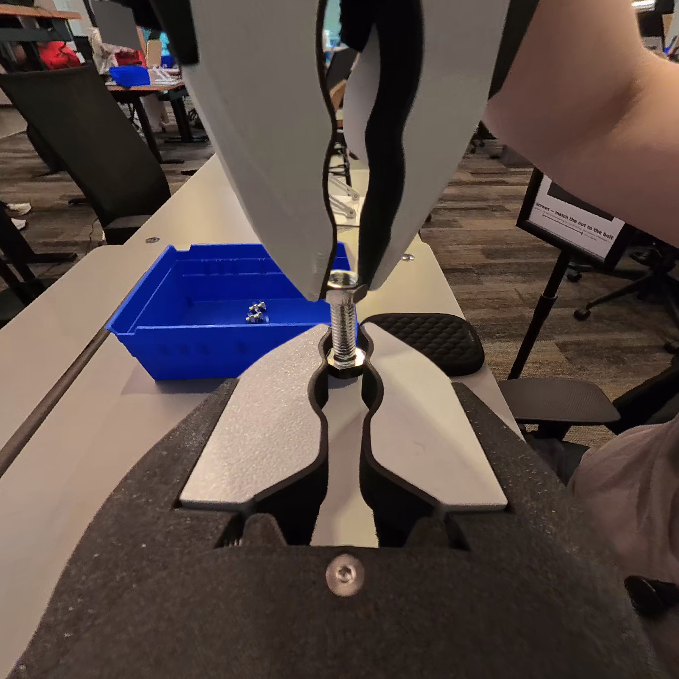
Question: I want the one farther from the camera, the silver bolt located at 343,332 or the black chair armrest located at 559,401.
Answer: The black chair armrest.

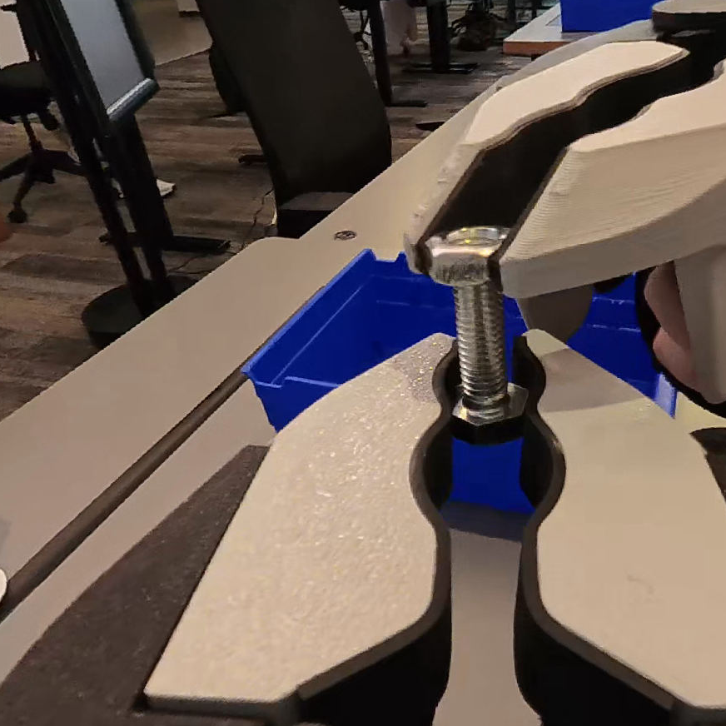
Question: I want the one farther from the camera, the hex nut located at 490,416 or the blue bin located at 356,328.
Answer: The blue bin.

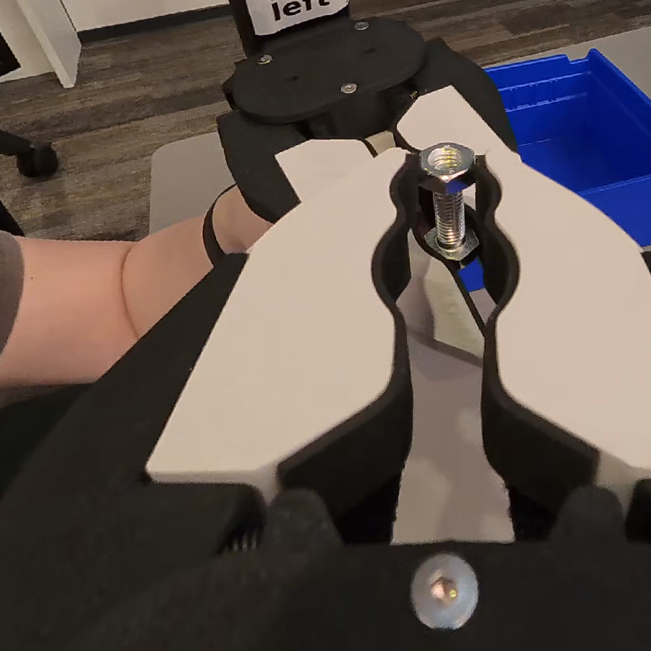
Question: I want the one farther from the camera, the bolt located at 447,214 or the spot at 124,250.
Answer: The spot at 124,250.

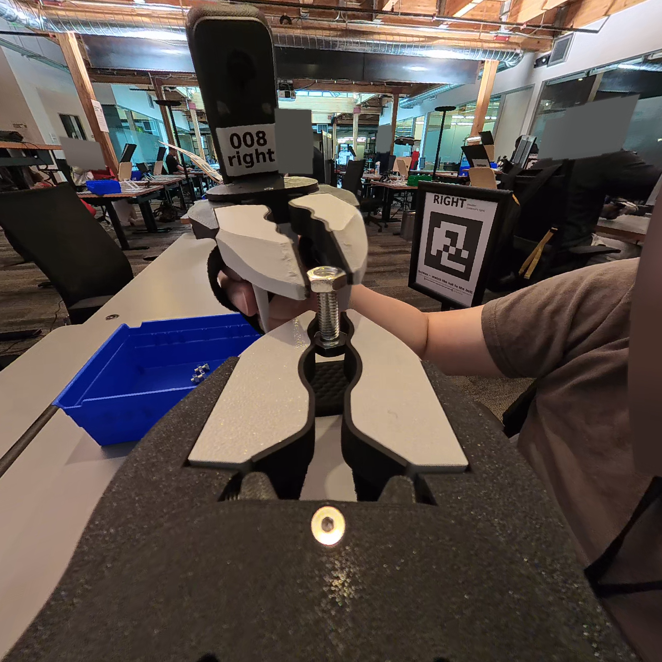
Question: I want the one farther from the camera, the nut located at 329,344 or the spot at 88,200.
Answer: The spot at 88,200.

